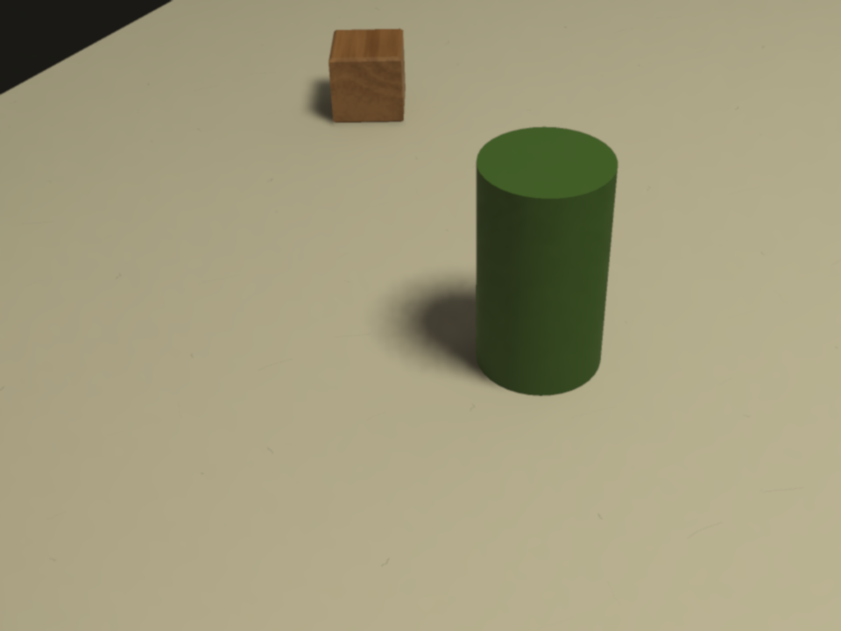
The segment joining the cylinder seen at (542, 258) and the spot at pixel (556, 264) has a length of 0.5 cm.
The camera is separated from the block seen at (367, 75) by 56.0 cm.
The cylinder seen at (542, 258) has a depth from the camera of 37.7 cm.
